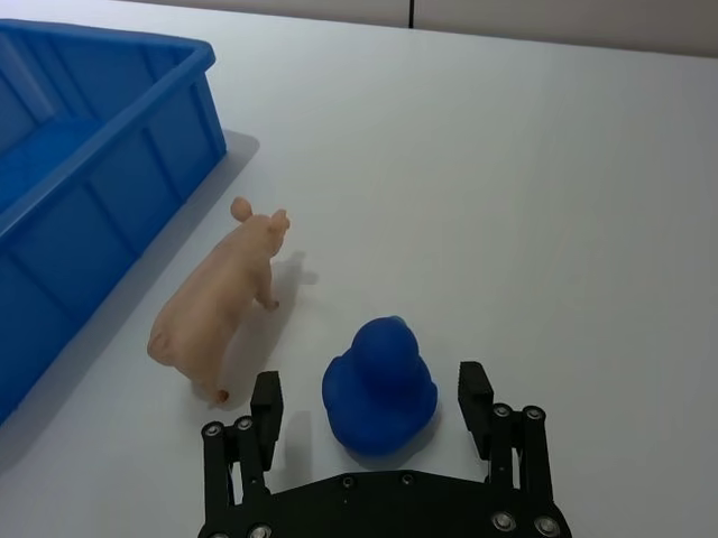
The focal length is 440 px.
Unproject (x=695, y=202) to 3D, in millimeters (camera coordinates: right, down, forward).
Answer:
(203, -41, 263)

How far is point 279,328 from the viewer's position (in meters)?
0.222

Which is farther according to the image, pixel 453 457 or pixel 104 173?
pixel 104 173

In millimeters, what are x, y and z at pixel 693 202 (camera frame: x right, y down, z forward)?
(202, -41, 263)

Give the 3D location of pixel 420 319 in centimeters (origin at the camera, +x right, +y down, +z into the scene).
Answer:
(3.2, 2.5, 22.2)

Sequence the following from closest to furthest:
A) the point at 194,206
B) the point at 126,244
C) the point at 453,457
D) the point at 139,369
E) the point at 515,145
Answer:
the point at 453,457 → the point at 139,369 → the point at 126,244 → the point at 194,206 → the point at 515,145

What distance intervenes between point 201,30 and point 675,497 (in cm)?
51.4

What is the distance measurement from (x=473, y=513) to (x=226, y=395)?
5.08 inches

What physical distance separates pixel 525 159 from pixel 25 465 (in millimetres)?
318

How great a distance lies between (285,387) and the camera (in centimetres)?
20.2

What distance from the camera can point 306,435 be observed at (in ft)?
0.616

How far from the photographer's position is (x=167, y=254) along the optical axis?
0.841 ft

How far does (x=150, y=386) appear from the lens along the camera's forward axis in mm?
204

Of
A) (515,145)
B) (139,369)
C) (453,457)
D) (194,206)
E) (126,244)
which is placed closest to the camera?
(453,457)

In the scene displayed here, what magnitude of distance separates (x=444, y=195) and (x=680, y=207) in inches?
5.47

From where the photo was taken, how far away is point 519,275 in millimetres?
236

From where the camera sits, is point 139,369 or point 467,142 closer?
point 139,369

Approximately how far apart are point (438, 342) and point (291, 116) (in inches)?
8.70

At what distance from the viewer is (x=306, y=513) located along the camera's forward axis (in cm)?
10.4

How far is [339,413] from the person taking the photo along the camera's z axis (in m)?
0.165

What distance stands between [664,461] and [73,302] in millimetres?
273

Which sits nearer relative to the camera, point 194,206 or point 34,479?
point 34,479

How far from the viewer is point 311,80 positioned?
37.5 centimetres
